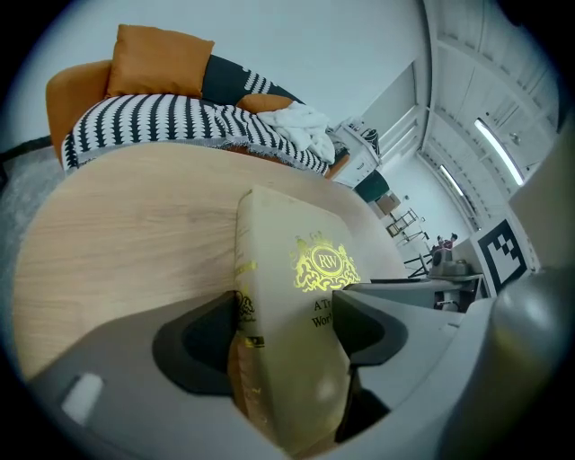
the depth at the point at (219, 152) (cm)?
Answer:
The camera is 20.9 cm from the point at (219, 152).
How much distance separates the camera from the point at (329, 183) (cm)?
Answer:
It's roughly 44.0 cm from the lens.
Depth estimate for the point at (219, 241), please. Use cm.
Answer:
I'd say 12.2 cm.
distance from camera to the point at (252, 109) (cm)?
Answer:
Roughly 67.8 cm from the viewpoint.
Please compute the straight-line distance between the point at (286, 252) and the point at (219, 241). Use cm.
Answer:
I'd say 6.8 cm.
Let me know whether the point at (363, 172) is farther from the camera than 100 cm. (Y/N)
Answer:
Y.
